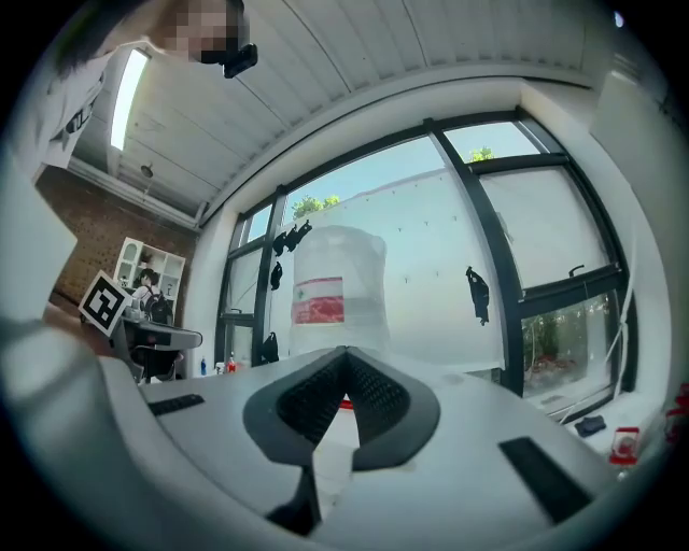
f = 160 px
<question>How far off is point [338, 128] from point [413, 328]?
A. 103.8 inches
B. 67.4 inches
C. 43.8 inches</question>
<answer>B. 67.4 inches</answer>
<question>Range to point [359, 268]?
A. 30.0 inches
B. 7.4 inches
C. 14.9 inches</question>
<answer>C. 14.9 inches</answer>
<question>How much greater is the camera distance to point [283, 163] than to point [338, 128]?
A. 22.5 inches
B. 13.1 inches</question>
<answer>B. 13.1 inches</answer>
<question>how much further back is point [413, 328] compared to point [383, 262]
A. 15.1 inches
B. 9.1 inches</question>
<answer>A. 15.1 inches</answer>
